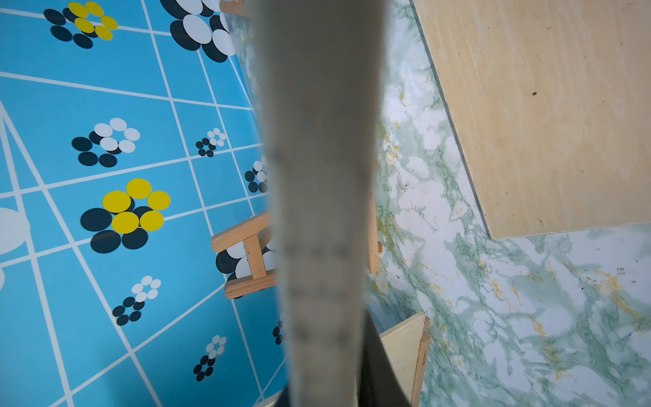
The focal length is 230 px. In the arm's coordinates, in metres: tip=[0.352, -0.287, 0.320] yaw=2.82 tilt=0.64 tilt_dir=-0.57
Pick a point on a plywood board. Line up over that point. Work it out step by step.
Plywood board: pixel (541, 66)
Going straight down, the gripper lands at: (459, 170)
Offset right in the image ≈ 0.065 m
Offset up in the image ≈ 0.120 m
Image right, in the arm's axes = (cos(yaw), sin(yaw)) = (cos(2.82), sin(2.82)) = (-0.949, 0.316)
Image up, in the arm's axes = (-sin(yaw), cos(yaw)) = (-0.316, -0.949)
Move = offset right × image right + offset up × image up = 0.065 × (-0.949, 0.316) + 0.120 × (-0.316, -0.949) = (-0.100, -0.093) m
Target = tip + move = (0.352, -0.287) + (-0.100, -0.093) = (0.252, -0.380) m
Length of the move = √((-0.100)² + (-0.093)²) = 0.137 m
Lined up before moving (within 0.02 m)? 0.137 ≥ 0.02, so no
